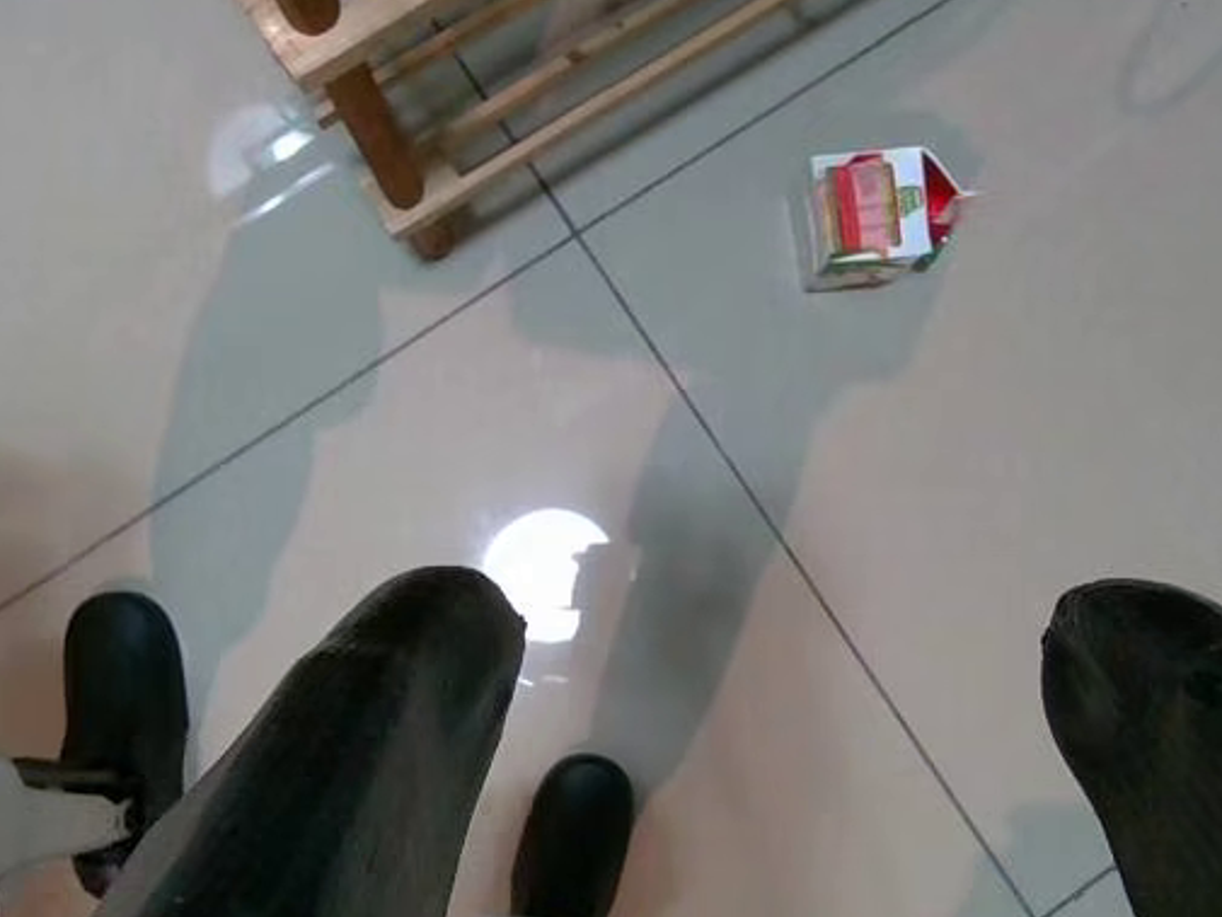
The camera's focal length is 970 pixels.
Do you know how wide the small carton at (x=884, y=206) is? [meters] 0.100 meters or so.
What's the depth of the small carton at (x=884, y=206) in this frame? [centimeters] 61.9 centimeters from the camera.
